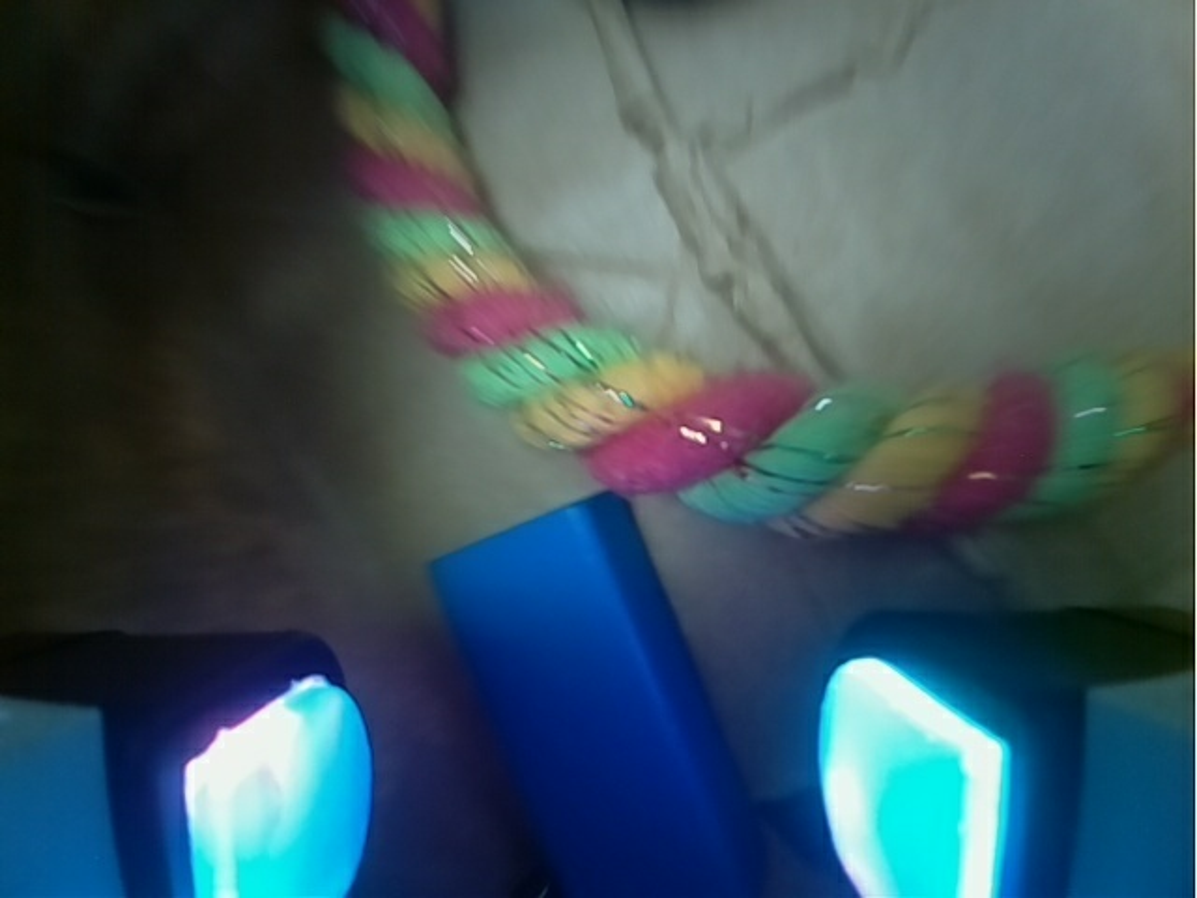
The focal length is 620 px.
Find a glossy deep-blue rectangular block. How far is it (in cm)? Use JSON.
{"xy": [601, 719], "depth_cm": 9.2}
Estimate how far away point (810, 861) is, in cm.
9.5
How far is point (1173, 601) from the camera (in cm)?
8.7
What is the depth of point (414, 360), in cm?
10.9
